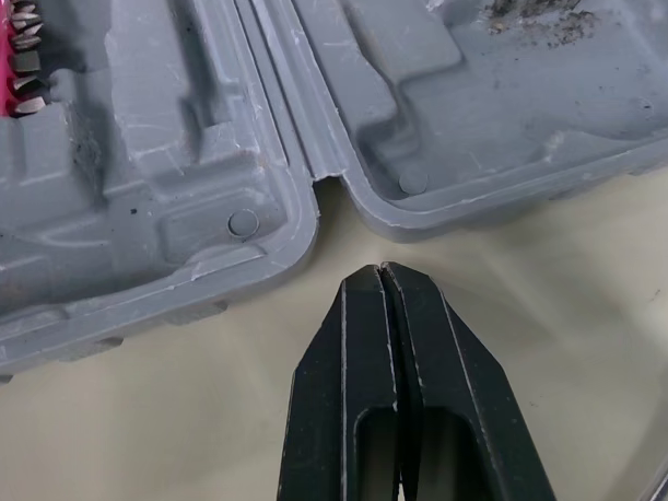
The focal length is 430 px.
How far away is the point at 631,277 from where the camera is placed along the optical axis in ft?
0.344

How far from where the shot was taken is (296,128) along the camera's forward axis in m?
0.099

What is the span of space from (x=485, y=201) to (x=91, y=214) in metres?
0.093

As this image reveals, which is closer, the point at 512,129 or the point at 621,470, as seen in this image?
the point at 621,470

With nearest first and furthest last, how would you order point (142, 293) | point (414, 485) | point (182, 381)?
point (414, 485)
point (142, 293)
point (182, 381)

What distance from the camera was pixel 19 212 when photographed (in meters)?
0.100

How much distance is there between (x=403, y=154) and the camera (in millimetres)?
108

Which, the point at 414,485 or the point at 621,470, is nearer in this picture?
the point at 414,485

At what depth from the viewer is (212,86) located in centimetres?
11.2

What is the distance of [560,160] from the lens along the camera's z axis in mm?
90

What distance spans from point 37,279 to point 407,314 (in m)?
0.088

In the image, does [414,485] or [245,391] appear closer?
[414,485]

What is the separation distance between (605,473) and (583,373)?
0.021 m

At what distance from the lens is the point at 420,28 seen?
116 mm

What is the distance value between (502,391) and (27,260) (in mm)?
108

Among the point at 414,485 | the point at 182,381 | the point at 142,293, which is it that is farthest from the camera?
the point at 182,381

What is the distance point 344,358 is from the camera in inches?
2.51

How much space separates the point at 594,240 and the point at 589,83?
45 millimetres

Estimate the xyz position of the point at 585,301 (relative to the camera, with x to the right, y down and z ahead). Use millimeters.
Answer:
(61, 12, 103)

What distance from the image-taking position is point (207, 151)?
0.105m

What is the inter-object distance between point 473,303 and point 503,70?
0.219 feet

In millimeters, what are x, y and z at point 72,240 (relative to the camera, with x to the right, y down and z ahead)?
(-64, -3, 105)

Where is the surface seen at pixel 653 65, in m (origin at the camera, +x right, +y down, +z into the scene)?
(0.090, -0.052, 0.118)
